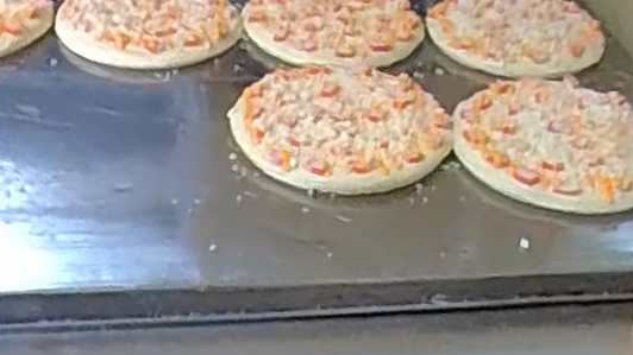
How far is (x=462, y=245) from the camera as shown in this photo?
0.69 meters

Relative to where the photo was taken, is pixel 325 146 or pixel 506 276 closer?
pixel 506 276

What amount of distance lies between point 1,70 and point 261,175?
11.81 inches

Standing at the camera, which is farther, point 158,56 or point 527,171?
point 158,56

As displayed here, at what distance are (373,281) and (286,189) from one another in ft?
0.45

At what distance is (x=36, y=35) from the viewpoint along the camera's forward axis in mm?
893

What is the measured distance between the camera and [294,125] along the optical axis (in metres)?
0.78

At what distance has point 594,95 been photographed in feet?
2.74

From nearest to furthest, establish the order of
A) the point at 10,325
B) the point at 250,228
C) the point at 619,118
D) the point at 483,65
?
the point at 10,325
the point at 250,228
the point at 619,118
the point at 483,65

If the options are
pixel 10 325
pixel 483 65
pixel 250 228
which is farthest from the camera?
pixel 483 65

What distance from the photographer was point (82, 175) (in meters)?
0.77

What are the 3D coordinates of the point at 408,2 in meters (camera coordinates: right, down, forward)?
(0.111, -0.212, 1.007)

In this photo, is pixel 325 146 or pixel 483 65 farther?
pixel 483 65

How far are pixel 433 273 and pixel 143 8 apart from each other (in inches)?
18.81

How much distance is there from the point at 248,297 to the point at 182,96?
0.962 ft

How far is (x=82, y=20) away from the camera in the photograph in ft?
2.98

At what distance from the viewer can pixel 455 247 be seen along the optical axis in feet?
2.25

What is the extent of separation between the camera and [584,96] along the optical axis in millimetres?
834

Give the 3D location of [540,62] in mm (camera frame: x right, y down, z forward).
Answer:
(244, -126, 900)

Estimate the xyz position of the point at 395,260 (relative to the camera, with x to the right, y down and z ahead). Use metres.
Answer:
(0.062, 0.066, 0.661)

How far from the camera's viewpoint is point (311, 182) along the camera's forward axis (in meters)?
0.73

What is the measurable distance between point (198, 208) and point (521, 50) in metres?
0.42

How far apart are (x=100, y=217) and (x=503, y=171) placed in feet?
1.18
